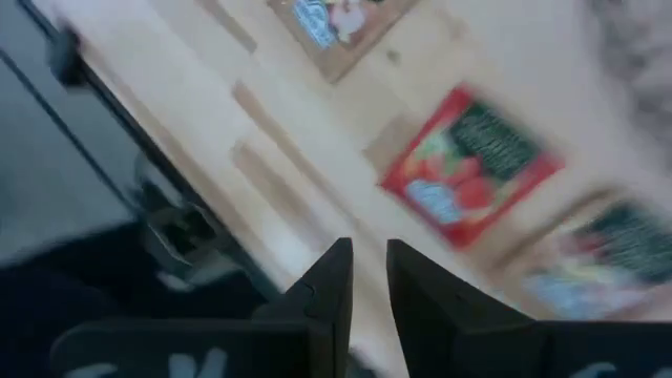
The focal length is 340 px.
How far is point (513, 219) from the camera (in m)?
0.18
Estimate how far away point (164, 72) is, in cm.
27.3
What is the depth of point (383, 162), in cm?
21.0
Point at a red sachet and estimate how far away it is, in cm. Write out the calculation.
Position in the image: (471, 169)
Opposite edges: (430, 223), (510, 124)
Size in the image = sqrt((510 - 430)**2 + (223 - 124)**2) = 127 px
True size ~ 7.0 cm
Depth = focal length * true size / size in the image = 340 * 7.0 / 127 = 18.7 cm
